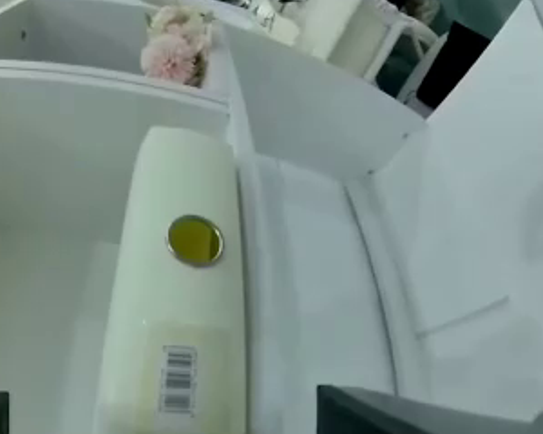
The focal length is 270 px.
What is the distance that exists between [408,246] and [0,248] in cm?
75.6

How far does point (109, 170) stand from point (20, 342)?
0.234 metres

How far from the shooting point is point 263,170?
2.030 feet

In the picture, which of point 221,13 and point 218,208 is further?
point 221,13

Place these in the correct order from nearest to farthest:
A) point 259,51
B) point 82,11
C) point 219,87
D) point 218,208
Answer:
point 218,208 < point 219,87 < point 82,11 < point 259,51

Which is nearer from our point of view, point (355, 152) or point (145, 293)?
point (145, 293)

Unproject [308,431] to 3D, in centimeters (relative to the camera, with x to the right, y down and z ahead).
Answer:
(7.5, 29.2, 33.1)

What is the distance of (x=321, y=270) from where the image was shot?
0.525 metres

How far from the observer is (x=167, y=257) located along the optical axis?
11.3 cm

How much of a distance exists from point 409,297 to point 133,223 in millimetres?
603

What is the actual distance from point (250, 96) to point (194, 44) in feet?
0.759

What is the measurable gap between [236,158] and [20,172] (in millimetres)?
240

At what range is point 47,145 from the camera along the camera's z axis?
202 millimetres

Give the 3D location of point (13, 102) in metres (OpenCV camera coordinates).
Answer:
(-0.206, -0.112, 0.158)

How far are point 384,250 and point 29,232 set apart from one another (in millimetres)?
689

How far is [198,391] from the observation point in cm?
8.9

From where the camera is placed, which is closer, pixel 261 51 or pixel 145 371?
pixel 145 371

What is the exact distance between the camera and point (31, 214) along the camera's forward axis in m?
0.264

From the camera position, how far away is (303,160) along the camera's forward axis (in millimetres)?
685

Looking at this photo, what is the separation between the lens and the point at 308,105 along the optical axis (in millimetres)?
572

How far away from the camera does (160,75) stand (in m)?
0.280

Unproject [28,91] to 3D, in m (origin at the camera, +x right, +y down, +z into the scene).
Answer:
(-0.186, -0.116, 0.158)

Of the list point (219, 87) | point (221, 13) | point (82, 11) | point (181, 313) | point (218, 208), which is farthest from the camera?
point (221, 13)
